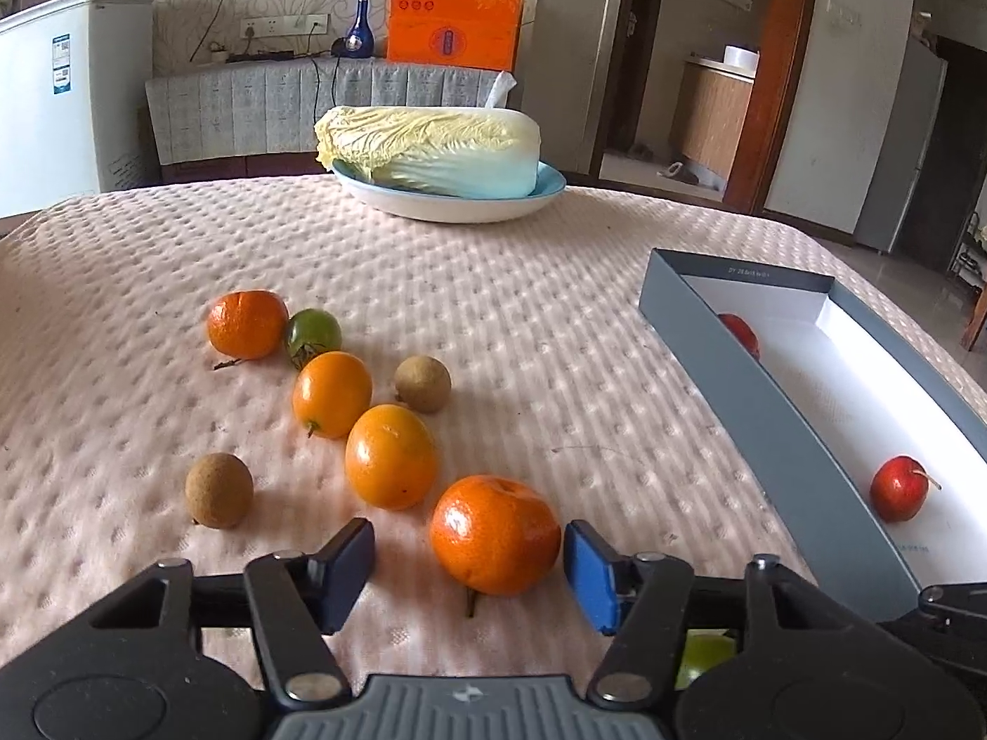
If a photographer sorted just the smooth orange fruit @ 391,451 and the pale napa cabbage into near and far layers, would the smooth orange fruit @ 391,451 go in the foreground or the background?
the foreground
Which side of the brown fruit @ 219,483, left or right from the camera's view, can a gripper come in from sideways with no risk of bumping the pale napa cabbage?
left
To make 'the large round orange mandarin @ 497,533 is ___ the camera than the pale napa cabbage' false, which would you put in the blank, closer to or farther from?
farther from
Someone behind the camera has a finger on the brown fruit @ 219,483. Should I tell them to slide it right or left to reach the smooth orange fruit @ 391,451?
right
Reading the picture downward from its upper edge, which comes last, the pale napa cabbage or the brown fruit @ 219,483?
the brown fruit
